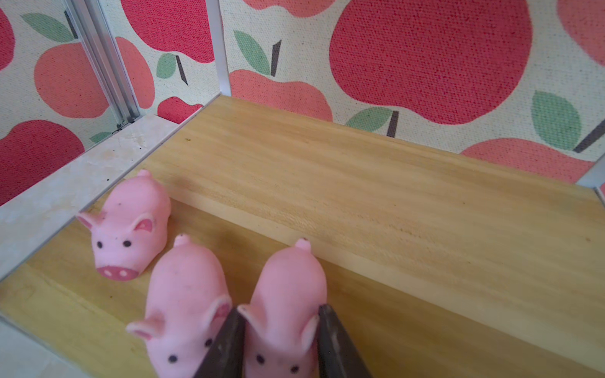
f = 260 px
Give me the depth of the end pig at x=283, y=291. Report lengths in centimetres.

~9.3 cm

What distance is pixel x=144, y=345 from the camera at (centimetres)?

~10.3 cm

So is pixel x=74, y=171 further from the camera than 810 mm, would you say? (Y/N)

N

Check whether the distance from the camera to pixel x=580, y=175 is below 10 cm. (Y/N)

N

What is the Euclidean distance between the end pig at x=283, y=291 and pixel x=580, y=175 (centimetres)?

~35.8 cm

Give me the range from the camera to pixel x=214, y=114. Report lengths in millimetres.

~214 mm

